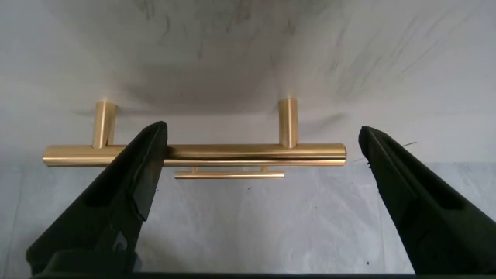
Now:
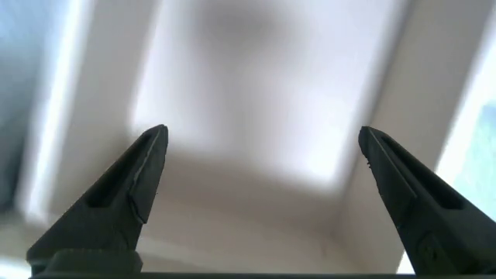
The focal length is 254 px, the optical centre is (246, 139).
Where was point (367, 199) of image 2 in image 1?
out of view
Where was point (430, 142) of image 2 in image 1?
out of view
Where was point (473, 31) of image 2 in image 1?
out of view
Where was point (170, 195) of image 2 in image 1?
out of view
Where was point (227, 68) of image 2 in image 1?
out of view
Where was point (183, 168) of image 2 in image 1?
out of view
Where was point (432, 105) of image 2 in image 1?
out of view
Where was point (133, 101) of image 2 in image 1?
out of view
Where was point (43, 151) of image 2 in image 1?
out of view
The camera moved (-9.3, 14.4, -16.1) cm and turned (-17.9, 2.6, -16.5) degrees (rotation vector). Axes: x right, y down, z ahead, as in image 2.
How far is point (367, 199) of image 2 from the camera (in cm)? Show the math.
In image 1: out of view, so can't triangulate
Estimated depth ≈ 31.6 cm
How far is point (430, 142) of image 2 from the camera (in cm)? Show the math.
In image 1: out of view, so can't triangulate
Estimated depth ≈ 24.1 cm
